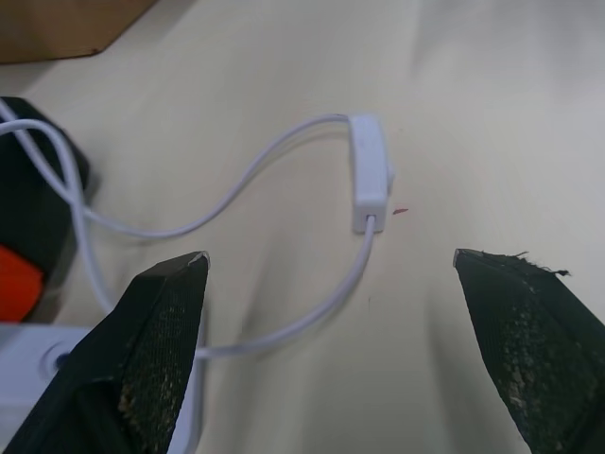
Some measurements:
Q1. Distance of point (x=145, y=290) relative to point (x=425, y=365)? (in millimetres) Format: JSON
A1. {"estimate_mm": 96}

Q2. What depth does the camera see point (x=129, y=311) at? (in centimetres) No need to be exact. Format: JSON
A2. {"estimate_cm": 7}

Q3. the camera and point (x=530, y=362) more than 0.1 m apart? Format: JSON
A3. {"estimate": false}

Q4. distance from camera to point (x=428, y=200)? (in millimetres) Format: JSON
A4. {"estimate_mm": 169}

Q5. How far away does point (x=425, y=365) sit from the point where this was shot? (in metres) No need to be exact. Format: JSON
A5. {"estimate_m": 0.13}

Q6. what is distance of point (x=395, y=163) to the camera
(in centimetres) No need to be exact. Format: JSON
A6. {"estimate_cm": 19}

